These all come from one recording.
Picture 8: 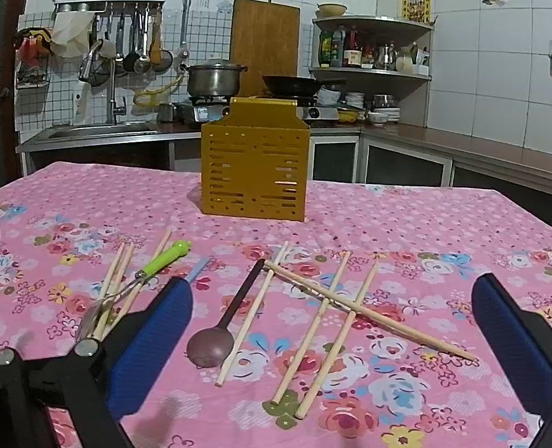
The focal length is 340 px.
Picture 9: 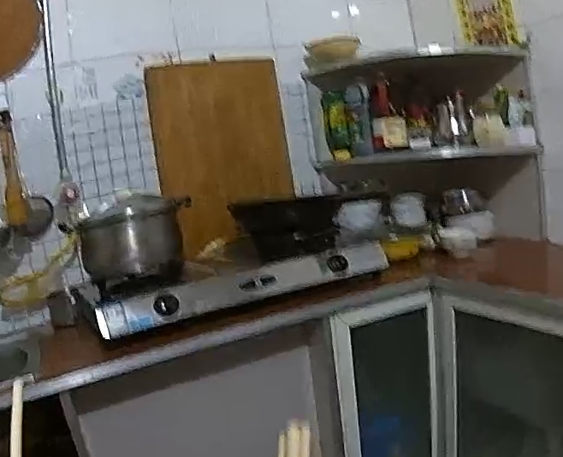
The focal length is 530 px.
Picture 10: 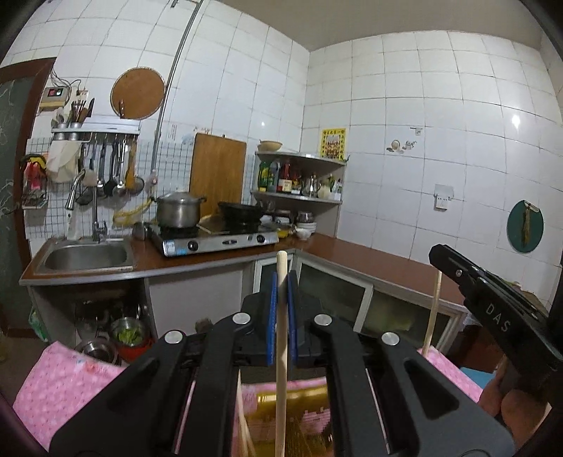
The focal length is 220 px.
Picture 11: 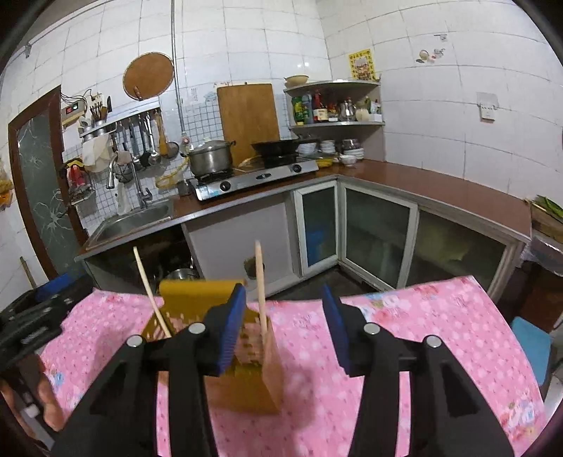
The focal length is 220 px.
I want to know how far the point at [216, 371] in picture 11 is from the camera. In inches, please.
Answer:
2.4 in
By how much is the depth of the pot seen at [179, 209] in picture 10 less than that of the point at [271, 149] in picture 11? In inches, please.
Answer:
9.5 in
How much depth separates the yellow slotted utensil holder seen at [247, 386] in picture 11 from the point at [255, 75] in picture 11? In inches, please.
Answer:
45.8 in
